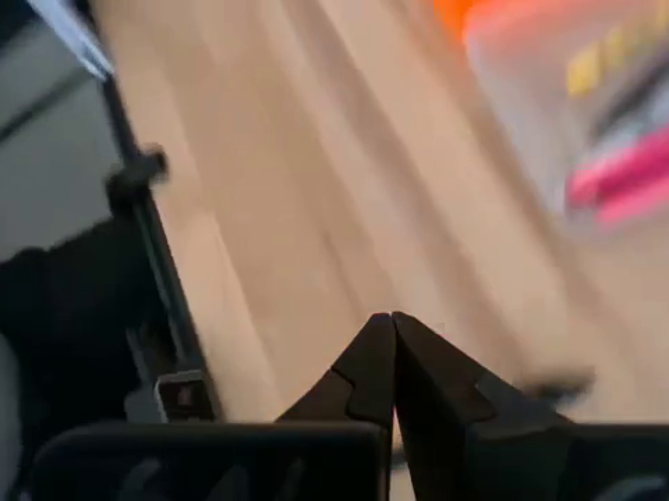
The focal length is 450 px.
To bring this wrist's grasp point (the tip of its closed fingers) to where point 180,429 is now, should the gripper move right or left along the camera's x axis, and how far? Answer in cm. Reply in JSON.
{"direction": "left", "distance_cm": 2.5}

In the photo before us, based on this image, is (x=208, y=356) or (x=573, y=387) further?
(x=208, y=356)

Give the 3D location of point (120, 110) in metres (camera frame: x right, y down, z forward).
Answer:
(-0.192, -0.126, 0.407)

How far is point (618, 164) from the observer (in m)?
0.23

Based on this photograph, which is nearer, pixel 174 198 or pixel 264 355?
pixel 264 355

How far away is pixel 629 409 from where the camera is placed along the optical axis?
20.9cm

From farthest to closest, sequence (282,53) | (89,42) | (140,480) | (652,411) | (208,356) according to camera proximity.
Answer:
(89,42)
(282,53)
(208,356)
(652,411)
(140,480)

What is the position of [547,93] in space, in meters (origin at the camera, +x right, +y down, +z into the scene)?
(0.125, -0.092, 0.261)

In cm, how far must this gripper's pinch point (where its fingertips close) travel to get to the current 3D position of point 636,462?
7.5

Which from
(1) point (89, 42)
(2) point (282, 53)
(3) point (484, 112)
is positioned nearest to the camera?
(3) point (484, 112)

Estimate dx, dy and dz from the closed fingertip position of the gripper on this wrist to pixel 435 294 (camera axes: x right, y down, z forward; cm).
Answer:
(4.5, 0.6, 15.0)

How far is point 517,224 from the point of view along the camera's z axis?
0.820 ft

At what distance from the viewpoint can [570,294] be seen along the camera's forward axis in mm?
231

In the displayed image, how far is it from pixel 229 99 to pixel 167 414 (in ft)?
0.78

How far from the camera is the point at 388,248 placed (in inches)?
10.89

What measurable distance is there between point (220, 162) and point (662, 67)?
0.29 metres

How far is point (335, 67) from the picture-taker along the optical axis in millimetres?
326

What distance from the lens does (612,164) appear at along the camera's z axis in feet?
0.76

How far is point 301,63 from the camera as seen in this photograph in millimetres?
339

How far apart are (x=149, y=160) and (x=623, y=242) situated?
13.40 inches

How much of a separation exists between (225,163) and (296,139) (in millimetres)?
61

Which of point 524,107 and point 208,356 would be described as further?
point 208,356

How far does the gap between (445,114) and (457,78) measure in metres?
0.03

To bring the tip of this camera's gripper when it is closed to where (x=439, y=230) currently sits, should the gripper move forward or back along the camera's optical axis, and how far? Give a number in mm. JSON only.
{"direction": "forward", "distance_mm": 158}

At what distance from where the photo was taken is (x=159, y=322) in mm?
332

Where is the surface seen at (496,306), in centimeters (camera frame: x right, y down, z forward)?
(8.9, 3.1, 24.4)

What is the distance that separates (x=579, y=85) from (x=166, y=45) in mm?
339
